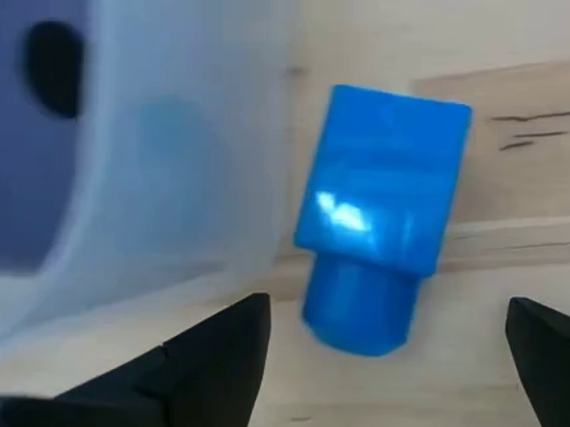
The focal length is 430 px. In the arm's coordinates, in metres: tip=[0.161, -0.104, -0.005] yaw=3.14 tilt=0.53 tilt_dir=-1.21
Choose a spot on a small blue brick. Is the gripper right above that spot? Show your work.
Small blue brick: at (383, 218)
Spot straight below the gripper: (391, 312)
Error right in the image ≈ 0.000 m
Error up in the image ≈ 0.021 m
Image right, in the arm's axes = (cos(yaw), sin(yaw)) = (cos(3.14), sin(3.14)) = (-1.000, 0.002)
Image up, in the arm's axes = (-sin(yaw), cos(yaw)) = (-0.002, -1.000)
Move = error right × image right + error up × image up = 0.000 × (-1.000, 0.002) + 0.021 × (-0.002, -1.000) = (0.000, -0.021) m
New position = tip + move = (0.161, -0.104) + (0.000, -0.021) = (0.161, -0.125) m
Length of the move = √(0.000² + (-0.021)²) = 0.021 m
Lined up (within 0.02 m)? 0.021 ≥ 0.02, so no
